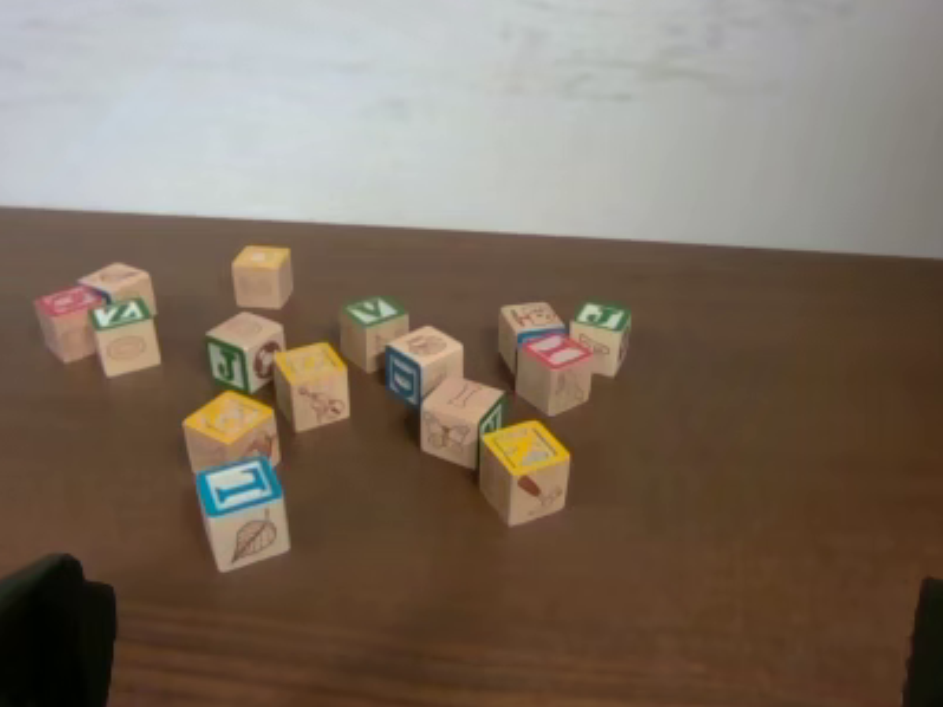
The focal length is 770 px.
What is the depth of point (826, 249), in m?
0.619
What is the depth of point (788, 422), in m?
0.415
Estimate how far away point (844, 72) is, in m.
0.550
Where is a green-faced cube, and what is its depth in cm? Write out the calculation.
Position in the image: (603, 322)
Edges: (571, 332), (626, 343)
Size in pixels = √((626 - 571)² + (343 - 332)²) = 56 px
Physical size ≈ 3.2 cm
Depth = focal length · physical size / size in pixels = 770 · 3.2 / 56 = 44.0 cm
